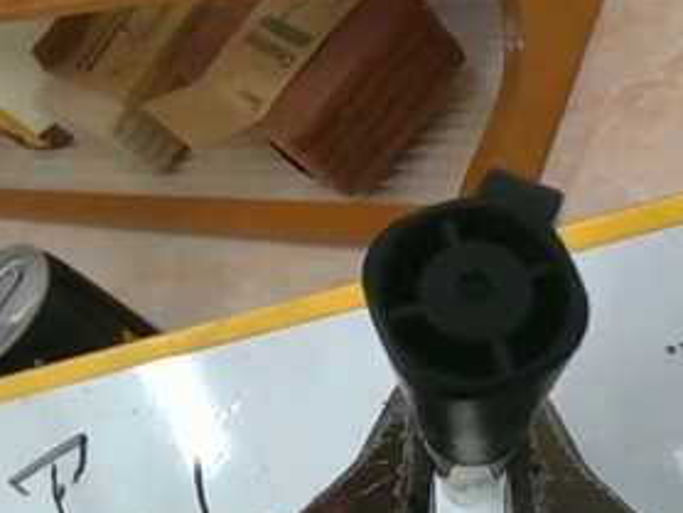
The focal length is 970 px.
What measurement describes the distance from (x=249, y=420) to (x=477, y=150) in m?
0.24

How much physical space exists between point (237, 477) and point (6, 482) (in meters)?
0.07

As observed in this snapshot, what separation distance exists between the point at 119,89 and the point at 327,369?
41.4cm

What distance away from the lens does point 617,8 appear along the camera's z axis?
1.628 ft

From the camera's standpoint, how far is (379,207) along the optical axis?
494mm

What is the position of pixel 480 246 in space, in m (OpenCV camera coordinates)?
(0.010, -0.001, 0.071)

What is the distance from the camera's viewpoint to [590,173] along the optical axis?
451 millimetres

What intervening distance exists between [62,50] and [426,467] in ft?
1.91

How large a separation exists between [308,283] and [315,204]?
0.04 m

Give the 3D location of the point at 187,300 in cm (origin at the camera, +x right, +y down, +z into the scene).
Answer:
(-8.4, 2.5, 56.1)

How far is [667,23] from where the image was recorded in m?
0.47

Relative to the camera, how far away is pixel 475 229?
7.1cm

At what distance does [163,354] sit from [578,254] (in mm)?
106

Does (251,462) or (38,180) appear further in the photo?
(38,180)

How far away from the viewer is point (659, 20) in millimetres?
475

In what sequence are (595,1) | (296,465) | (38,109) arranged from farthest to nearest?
(38,109) > (595,1) > (296,465)

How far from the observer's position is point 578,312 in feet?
0.23

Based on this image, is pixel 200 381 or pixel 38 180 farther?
pixel 38 180

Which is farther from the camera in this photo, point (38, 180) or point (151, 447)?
point (38, 180)

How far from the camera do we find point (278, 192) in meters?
0.55

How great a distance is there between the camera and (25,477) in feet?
0.87

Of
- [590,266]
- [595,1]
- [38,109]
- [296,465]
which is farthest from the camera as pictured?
[38,109]

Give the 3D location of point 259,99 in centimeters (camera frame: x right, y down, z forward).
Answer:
(-4.0, -7.9, 50.0)
